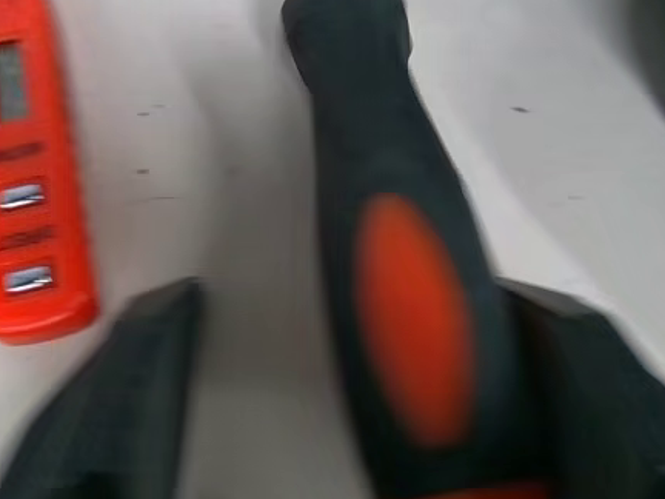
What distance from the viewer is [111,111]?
0.109 metres

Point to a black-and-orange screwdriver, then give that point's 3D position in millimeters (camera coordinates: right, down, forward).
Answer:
(414,298), at (11, 6, 80)

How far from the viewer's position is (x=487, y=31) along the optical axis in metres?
0.122

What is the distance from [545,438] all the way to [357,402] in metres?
0.024

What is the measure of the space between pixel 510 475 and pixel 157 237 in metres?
0.065

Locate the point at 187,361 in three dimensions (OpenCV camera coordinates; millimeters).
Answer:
(-22, 17, 90)

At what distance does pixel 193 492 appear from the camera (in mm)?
87

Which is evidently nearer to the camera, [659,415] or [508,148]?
[659,415]

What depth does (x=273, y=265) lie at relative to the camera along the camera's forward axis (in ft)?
0.329

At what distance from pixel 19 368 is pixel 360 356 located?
0.055m

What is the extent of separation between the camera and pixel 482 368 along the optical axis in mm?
77

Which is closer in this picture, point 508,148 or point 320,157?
point 320,157

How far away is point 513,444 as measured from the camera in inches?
2.95

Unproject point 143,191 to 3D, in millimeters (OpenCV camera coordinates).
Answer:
(-33, -10, 103)

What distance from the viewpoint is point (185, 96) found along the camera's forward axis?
0.363 ft

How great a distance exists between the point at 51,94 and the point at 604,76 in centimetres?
10.4

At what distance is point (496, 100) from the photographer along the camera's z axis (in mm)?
116
